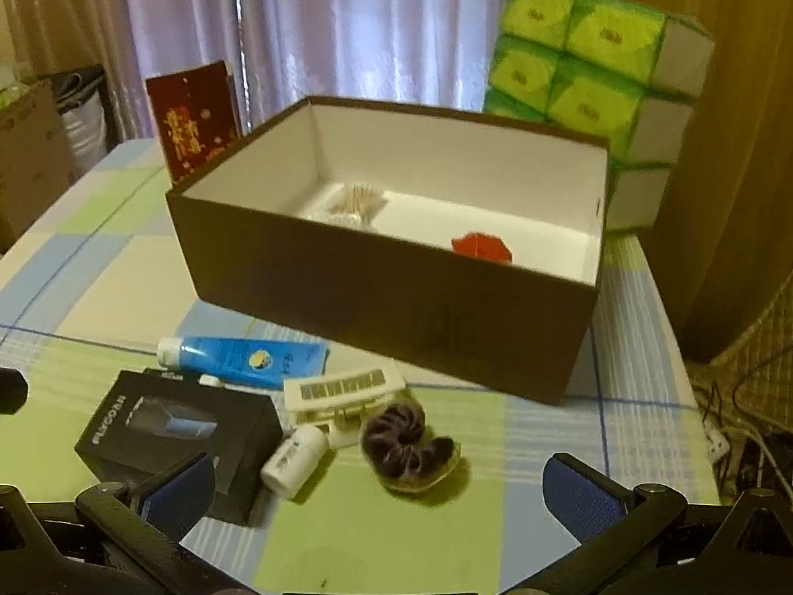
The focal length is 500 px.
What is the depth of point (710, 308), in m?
0.827
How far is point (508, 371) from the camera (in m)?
0.356
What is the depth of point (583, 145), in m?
0.444
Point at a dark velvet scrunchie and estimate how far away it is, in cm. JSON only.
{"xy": [393, 446], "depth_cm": 30.6}
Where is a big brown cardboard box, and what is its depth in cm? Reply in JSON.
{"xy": [393, 291], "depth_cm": 34.9}
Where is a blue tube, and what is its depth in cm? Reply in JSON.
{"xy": [237, 360], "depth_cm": 39.5}
